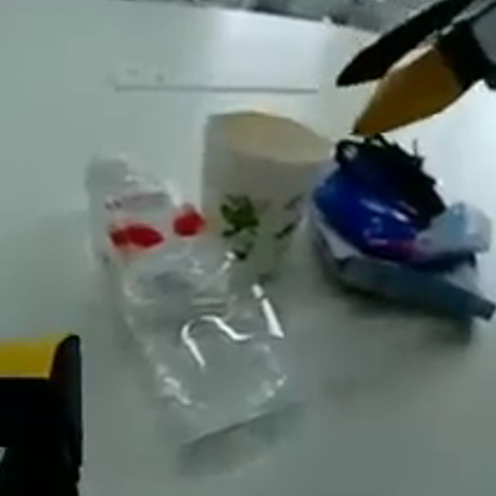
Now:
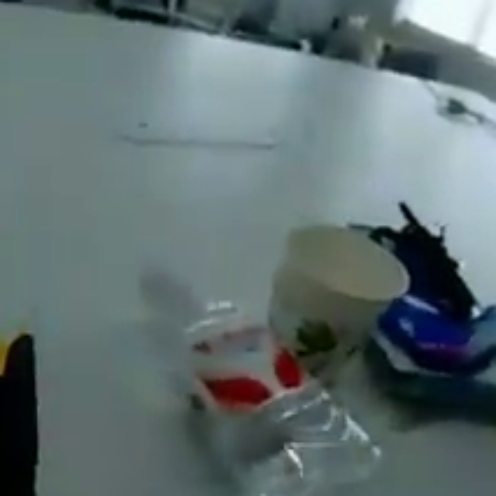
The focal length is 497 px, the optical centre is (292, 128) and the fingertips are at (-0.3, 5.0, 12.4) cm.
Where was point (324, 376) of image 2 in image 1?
[257, 260]
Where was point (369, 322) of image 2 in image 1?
[301, 203]
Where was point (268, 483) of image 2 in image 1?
[169, 347]
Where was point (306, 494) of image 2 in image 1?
[206, 360]
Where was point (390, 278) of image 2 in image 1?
[305, 142]
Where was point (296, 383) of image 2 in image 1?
[192, 232]
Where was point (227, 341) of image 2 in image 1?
[136, 200]
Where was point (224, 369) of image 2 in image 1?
[126, 220]
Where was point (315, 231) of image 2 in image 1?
[239, 114]
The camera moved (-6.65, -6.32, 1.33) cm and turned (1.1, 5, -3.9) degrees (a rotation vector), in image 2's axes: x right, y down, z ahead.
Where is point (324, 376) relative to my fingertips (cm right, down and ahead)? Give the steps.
In image 1: (257, 260)
Lens distortion: large, but it has little effect on this depth
Without the rotation = (257, 260) rotated by (-1.1, -5, 3.9) degrees = (203, 268)
Parallax in x = 203 − 324 = -121 px
Pixels from centre = 203 − 292 = -89 px
Depth = (focal length × move right − pixels from centre × move ahead) ÷ parallax = (497 × (-6.65) − (-89) × 1.33) ÷ (-121) = (-3305.05 − (-118.37)) ÷ (-121) = -3186.68 ÷ (-121) = 26.3 cm
Right of the camera ≈ 1.9 cm
Down from the camera ≈ 14.4 cm
Offset = (right, down, depth) − fingertips = (1.9, 14.4, 26.3) − (-0.3, 5.0, 12.4) = (2.2, 9.4, 13.9) cm
Between the fingers? no
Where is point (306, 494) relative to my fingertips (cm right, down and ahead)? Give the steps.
In image 1: (206, 360)
Lens distortion: too large to triangulate
Estimated depth ≈ 15.6 cm
Right of the camera ≈ 0.5 cm
Down from the camera ≈ 14.4 cm
Offset = (right, down, depth) − fingertips = (0.5, 14.4, 15.6) − (-0.3, 5.0, 12.4) = (0.8, 9.4, 3.2) cm
Between the fingers? no
